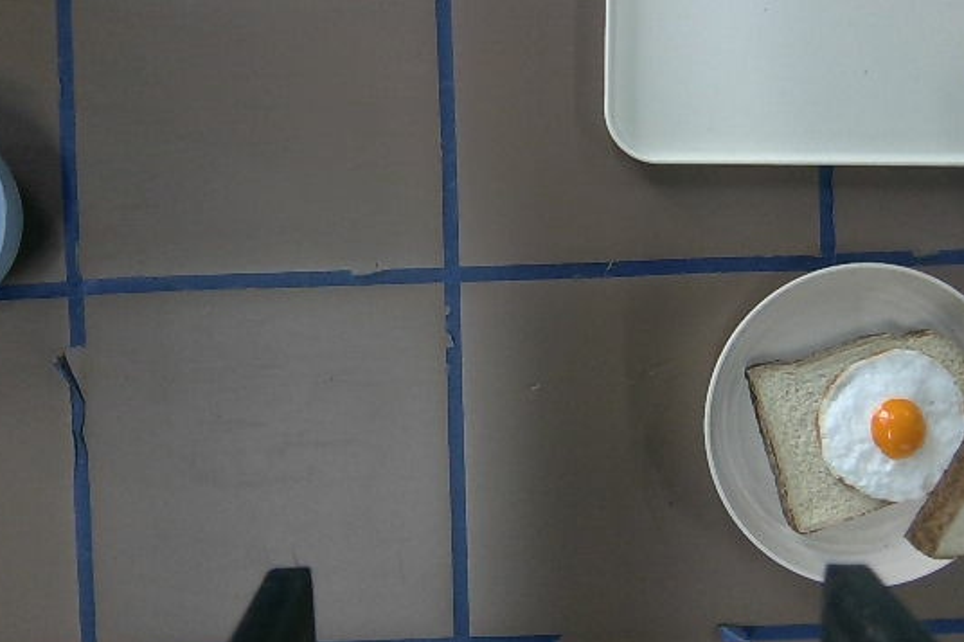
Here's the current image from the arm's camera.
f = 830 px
Input: Tapping the bread at pixel (x=788, y=389) on its left edge sends it which way, toward the centre or away from the centre of the image?
Output: Away from the centre.
Input: Suppose you stand behind the camera facing the same way. Which shoulder, left or right, is the plate at pixel (x=844, y=303) closer to?
Output: Right.
Input: Which way should the bread at pixel (x=788, y=389) slide to get closer to the centre of the photo, right or left?
Output: Left.
Input: Measured horizontally, which side edge of the photo is a shorter distance from the plate at pixel (x=844, y=303): left or right?
Output: Right.
